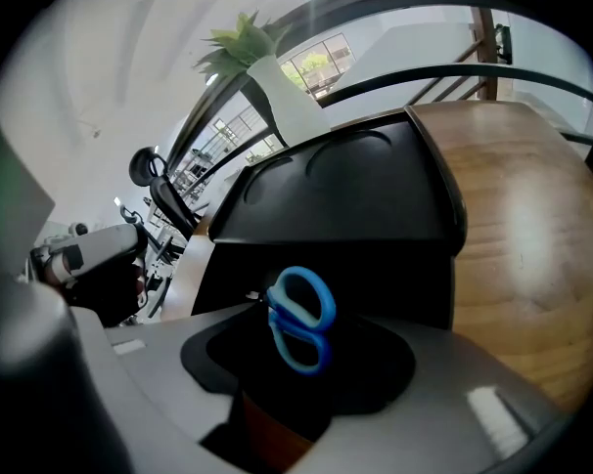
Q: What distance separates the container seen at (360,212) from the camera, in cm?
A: 9 cm
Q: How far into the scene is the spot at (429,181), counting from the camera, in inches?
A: 3 in
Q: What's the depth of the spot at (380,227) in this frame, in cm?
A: 8 cm
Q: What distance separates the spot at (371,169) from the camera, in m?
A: 0.10 m
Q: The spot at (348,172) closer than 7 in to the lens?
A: yes
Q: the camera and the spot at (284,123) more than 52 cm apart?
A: no
